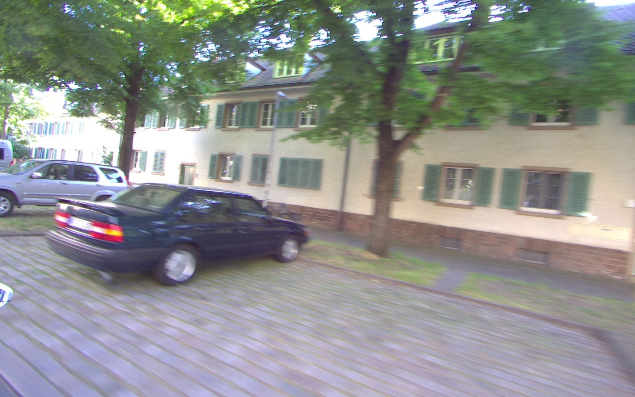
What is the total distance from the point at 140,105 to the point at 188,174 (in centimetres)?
588

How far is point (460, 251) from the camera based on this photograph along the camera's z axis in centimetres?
1189

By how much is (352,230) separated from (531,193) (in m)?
6.68

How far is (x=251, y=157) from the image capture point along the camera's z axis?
17199 mm

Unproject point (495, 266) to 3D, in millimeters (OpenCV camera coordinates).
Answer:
(5104, 1653, 9419)

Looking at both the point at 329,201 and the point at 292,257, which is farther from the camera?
the point at 329,201

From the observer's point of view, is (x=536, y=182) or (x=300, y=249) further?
(x=536, y=182)

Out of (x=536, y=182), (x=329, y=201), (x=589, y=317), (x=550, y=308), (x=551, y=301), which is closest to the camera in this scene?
(x=589, y=317)

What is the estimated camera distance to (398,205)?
13173 mm

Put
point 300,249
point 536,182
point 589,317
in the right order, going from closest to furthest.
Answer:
1. point 589,317
2. point 300,249
3. point 536,182

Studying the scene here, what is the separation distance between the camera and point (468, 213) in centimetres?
1191

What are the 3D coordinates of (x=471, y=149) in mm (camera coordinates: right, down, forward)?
(5576, -2046, 11932)

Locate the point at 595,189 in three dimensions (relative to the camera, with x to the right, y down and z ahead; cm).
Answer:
(857, -53, 1013)

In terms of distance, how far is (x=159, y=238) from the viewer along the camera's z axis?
438cm

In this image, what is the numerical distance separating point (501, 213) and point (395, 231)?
3795 mm

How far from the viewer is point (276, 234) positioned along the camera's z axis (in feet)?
21.8

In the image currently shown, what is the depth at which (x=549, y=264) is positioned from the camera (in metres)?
10.6

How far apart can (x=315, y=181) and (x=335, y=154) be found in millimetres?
1506

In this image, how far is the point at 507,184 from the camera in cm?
1125

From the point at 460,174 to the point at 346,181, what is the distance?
183 inches

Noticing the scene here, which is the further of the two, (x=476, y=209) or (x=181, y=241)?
(x=476, y=209)

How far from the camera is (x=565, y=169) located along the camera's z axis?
10531mm

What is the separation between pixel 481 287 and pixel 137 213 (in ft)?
20.7
